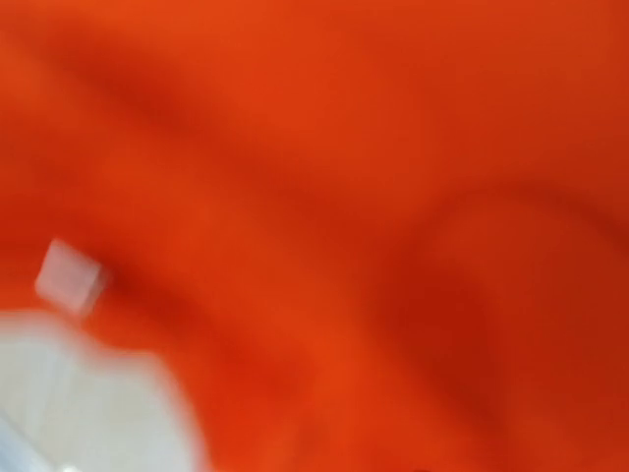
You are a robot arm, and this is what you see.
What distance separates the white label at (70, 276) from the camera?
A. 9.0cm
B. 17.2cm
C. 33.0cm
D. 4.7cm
B
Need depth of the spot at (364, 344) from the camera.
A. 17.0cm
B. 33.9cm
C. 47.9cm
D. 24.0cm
A
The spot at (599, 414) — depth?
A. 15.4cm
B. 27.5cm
A
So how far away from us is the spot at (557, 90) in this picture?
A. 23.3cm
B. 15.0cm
B
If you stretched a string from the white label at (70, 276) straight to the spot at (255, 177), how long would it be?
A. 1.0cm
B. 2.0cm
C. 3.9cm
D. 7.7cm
D
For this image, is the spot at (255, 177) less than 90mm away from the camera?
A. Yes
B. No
B
